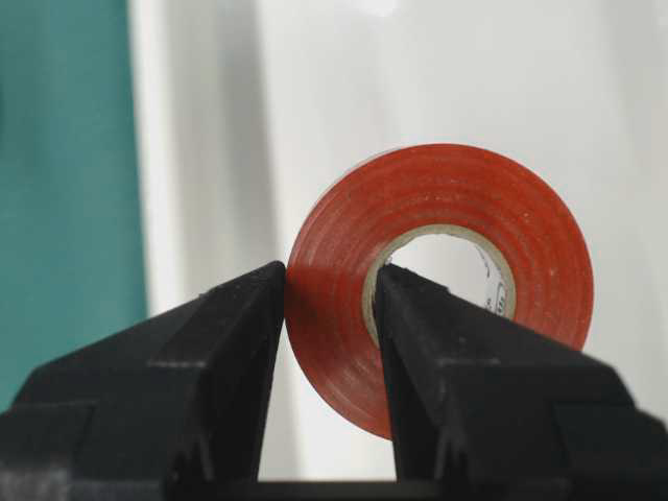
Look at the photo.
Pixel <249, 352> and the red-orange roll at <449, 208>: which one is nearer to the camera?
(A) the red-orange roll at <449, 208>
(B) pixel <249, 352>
(B) pixel <249, 352>
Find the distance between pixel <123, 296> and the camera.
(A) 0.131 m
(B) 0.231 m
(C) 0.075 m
(B) 0.231 m
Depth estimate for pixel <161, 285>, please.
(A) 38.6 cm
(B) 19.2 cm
(B) 19.2 cm
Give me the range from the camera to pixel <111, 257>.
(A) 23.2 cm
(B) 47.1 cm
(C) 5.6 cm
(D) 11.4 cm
(A) 23.2 cm
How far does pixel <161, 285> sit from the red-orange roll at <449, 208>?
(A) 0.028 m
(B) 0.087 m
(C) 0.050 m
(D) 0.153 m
(B) 0.087 m
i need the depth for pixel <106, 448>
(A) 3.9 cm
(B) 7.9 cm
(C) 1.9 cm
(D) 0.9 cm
(B) 7.9 cm
